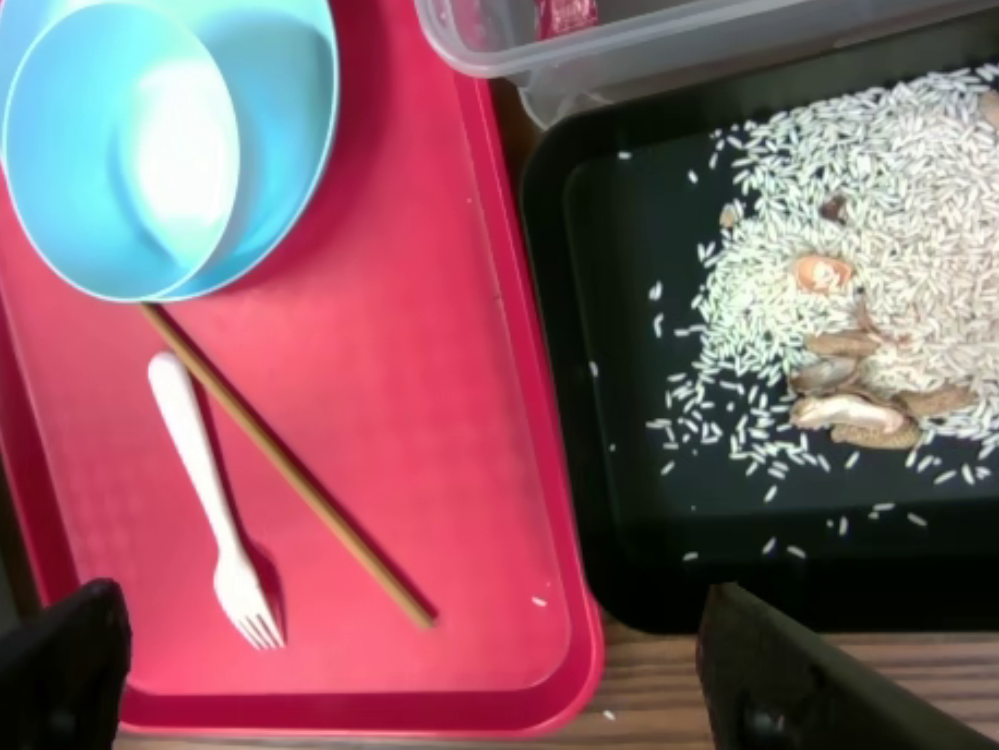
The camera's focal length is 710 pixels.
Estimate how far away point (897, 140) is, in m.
0.239
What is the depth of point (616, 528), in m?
0.290
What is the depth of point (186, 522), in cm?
36.7
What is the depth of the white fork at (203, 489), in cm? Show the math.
Real size ≈ 15.6 cm
Edge pixels: (156, 355), (260, 647)
Size in the image = √((260 − 156)² + (647 − 355)²) = 310 px
Distance = focal length × real size ÷ size in the image = 710 × 15.6 ÷ 310 = 35.7 cm
